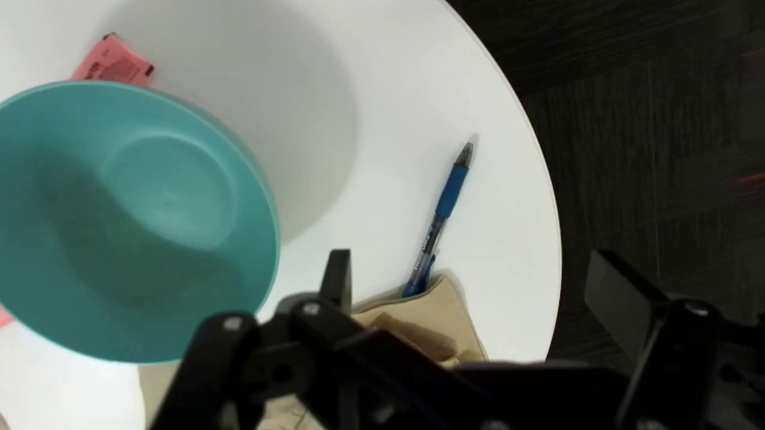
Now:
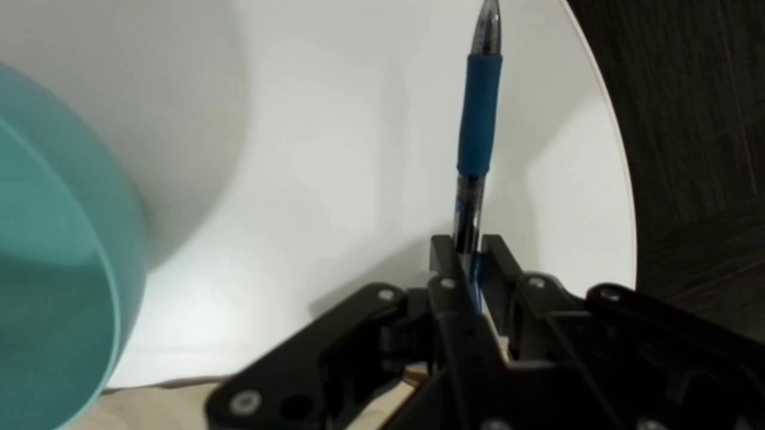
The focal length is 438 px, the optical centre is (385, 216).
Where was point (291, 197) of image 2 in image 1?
[356, 232]
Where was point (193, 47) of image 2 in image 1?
[328, 138]
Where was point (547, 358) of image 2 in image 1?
on the gripper
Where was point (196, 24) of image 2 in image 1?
[334, 126]
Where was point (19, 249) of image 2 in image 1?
[168, 232]
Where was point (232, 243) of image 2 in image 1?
[309, 254]
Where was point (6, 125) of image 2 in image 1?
[263, 182]
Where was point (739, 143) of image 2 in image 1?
[651, 235]
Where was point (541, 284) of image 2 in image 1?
on the gripper
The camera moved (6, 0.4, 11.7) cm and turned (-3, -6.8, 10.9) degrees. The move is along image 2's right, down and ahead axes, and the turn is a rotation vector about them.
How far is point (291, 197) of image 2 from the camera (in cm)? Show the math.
Same point in image 1: (356, 232)
Lens distortion: small
Corrected for the turn = (356, 232) rotated by (3, 6.8, -10.9) degrees = (409, 209)
Parallax in x = 409 - 291 = 118 px
Pixels from centre = 409 - 385 = 24 px
Depth = (focal length · move right - pixels from centre · move ahead) / parallax = (438 · 6 - 24 · 11.7) / 118 = (2628 - 280.8) / 118 = 2347.2 / 118 = 19.9 cm
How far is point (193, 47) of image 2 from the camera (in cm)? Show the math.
Same point in image 1: (328, 138)
Lens distortion: small
Corrected for the turn = (328, 138) rotated by (3, 6.8, -10.9) degrees = (364, 122)
Parallax in x = 364 - 193 = 171 px
Pixels from centre = 364 - 385 = -21 px
Depth = (focal length · move right - pixels from centre · move ahead) / parallax = (438 · 6 - (-21) · 11.7) / 171 = (2628 - (-245.7)) / 171 = 2873.7 / 171 = 16.8 cm
